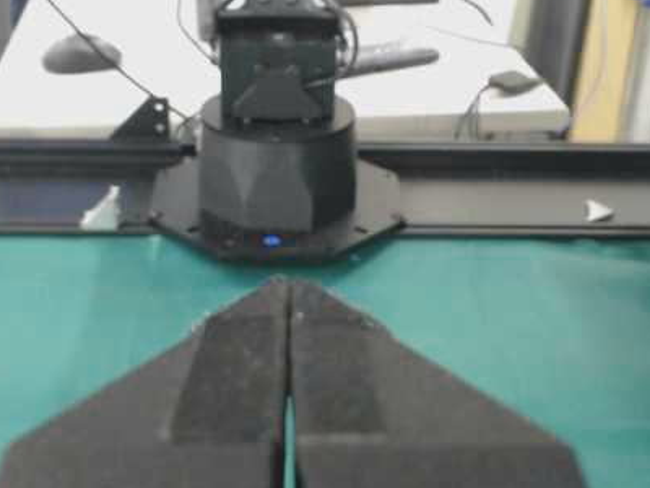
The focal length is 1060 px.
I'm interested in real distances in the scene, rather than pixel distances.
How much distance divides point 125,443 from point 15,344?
2.001 ft

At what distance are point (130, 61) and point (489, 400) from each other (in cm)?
114.4

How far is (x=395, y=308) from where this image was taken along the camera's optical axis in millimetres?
734

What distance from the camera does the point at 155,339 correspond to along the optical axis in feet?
2.25

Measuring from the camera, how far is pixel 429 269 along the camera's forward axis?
2.578 ft

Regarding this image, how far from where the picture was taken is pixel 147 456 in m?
0.09

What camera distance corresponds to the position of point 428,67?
4.082ft

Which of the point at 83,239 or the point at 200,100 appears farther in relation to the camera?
the point at 200,100

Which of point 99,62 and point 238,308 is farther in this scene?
point 99,62

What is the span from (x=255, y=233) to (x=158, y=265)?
7.6 cm

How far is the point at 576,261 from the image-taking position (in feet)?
2.64

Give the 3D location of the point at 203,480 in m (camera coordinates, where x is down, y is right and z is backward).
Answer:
(0.020, -0.010, -0.088)

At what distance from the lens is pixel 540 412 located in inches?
24.98

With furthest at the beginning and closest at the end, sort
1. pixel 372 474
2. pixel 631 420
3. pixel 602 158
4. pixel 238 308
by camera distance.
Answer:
pixel 602 158 > pixel 631 420 > pixel 238 308 > pixel 372 474

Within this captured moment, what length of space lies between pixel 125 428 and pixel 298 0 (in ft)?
2.16

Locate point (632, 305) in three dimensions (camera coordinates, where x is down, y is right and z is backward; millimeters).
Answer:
(43, 217, -750)

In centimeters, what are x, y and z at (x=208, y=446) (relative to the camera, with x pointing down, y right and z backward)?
(1.8, -1.0, -9.4)

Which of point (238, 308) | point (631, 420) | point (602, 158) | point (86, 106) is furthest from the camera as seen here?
point (86, 106)

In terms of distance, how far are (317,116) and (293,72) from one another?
4.3 cm

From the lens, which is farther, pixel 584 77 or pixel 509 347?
pixel 584 77

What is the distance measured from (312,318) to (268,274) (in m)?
0.64

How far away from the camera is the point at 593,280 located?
779mm

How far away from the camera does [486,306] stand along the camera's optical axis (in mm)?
741
